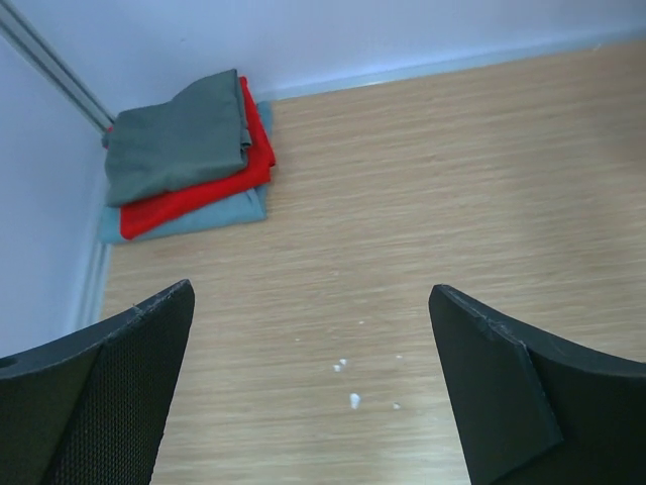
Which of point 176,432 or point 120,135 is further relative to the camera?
point 120,135

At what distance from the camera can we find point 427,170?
1.826 feet

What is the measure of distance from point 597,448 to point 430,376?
405 millimetres

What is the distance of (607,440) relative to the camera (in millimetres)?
62

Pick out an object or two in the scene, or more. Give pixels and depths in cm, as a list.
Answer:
- grey shirt [177, 136]: 52.9 cm

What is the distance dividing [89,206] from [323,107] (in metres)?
0.416

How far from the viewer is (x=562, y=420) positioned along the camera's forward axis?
0.072 metres

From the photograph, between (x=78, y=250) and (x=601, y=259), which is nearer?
(x=601, y=259)

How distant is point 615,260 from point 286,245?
40.5 centimetres

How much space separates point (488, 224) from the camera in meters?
0.509

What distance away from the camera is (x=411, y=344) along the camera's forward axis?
0.464 meters

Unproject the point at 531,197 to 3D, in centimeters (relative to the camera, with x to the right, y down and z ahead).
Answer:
(27.1, -6.2, 51.4)

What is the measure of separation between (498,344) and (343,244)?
0.435 m

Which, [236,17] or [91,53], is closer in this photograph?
[236,17]

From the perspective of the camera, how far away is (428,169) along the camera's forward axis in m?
0.557

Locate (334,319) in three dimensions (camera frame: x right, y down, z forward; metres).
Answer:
(0.013, 0.092, 0.490)

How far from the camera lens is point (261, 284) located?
1.726 ft

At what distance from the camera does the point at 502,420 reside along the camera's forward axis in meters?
0.095
